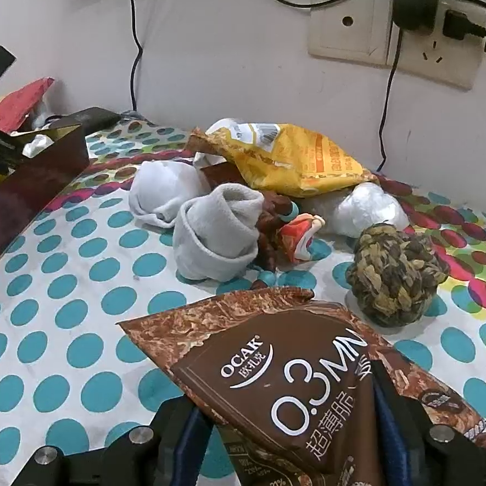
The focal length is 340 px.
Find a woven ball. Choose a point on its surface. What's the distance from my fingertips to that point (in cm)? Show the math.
Where the fingertips would meet: pixel (293, 377), depth ≈ 12.9 cm
Woven ball: pixel (394, 275), depth ≈ 16.2 cm
Forward = object depth − fingertip depth = 16.2 − 12.9 = 3.3 cm
Right of the fingertips ≈ 5.0 cm
Down from the fingertips ≈ -4.0 cm
Straight-line distance = √(forward² + right² + down²) = √(3.3² + 5.0² + (-4.0)²) = 7.2 cm
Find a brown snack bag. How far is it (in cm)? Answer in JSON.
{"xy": [274, 362], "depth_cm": 10.4}
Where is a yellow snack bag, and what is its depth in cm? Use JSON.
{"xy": [296, 162], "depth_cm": 22.1}
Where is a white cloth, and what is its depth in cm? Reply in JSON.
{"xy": [216, 234], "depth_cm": 17.4}
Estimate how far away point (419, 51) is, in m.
0.241
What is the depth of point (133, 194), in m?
0.233
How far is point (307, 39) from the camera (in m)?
0.285
